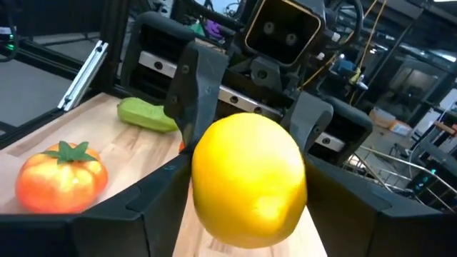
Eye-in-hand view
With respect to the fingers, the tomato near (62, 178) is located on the left.
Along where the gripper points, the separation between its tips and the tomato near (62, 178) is 9.7 cm.
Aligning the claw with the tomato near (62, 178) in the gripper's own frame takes 17.2 cm to the left and 6.9 cm down.
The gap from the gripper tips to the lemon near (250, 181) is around 2.7 cm.
